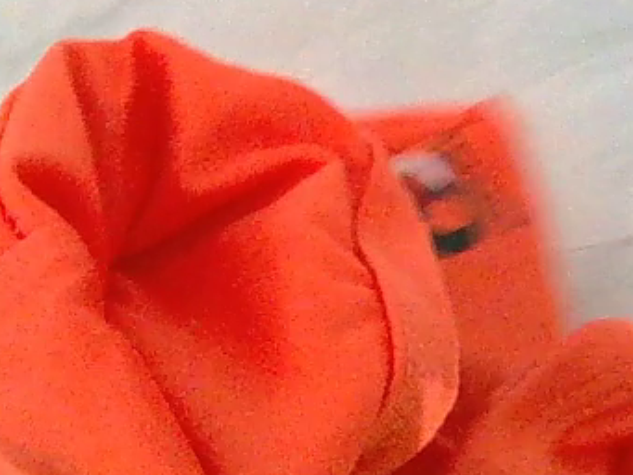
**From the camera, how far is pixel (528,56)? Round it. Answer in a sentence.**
That's 24 centimeters.

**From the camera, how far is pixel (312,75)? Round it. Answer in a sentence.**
That's 26 centimeters.

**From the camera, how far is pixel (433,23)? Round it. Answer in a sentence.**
That's 25 centimeters.

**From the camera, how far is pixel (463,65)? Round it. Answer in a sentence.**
That's 24 centimeters.

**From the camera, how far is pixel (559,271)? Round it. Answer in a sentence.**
That's 23 centimeters.

